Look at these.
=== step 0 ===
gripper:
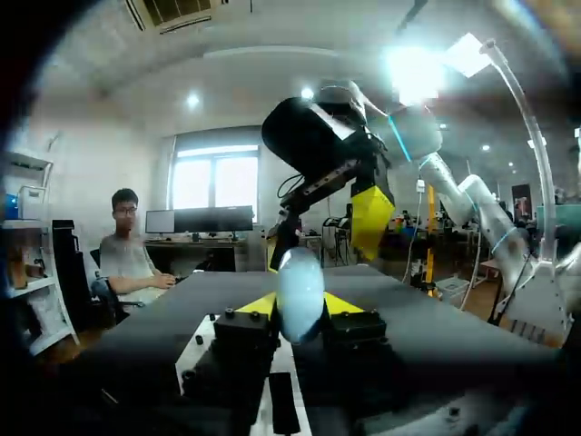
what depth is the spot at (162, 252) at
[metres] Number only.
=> 2.20
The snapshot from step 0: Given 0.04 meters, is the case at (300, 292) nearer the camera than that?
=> No.
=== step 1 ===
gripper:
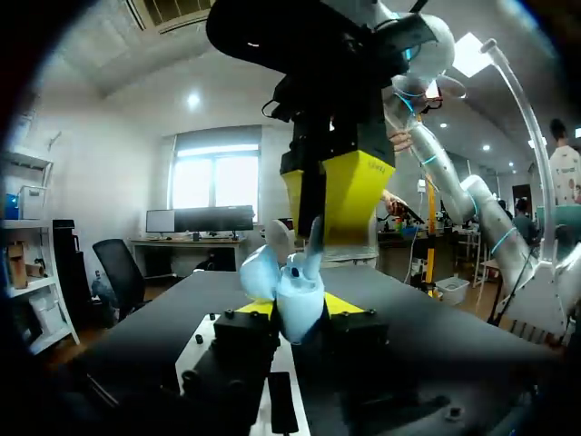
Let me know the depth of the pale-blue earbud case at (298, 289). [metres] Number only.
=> 0.09
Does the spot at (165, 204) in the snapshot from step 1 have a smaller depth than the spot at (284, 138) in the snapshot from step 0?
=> No.
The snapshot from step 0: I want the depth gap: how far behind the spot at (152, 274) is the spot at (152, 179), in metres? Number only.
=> 1.43
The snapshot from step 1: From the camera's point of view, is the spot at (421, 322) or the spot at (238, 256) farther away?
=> spot at (238, 256)
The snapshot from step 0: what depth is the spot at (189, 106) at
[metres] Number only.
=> 1.91
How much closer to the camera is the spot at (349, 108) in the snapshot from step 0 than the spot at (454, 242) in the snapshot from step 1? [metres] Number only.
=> 1.41
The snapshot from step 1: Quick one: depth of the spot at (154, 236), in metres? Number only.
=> 2.15
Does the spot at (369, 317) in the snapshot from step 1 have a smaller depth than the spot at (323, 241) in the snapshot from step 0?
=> Yes.
